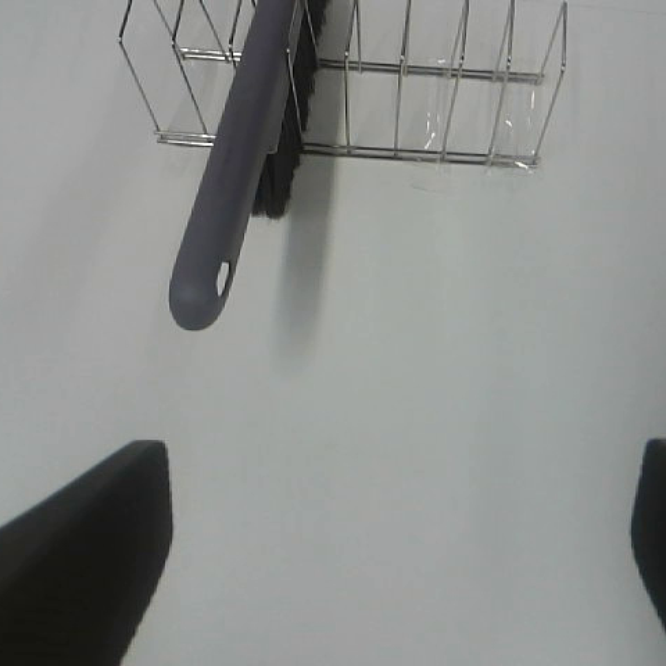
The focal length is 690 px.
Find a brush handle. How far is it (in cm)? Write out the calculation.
Position in the image: (250, 125)
Edges: (210, 154), (259, 170)
Apparent size = √((259 - 210)² + (170 - 154)²) = 52 px
Actual size ≈ 2.8 cm
Distance from the camera = focal length · actual size / apparent size = 690 · 2.8 / 52 = 37.2 cm
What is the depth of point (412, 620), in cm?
44.0
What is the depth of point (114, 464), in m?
0.105
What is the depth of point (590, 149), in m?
0.556
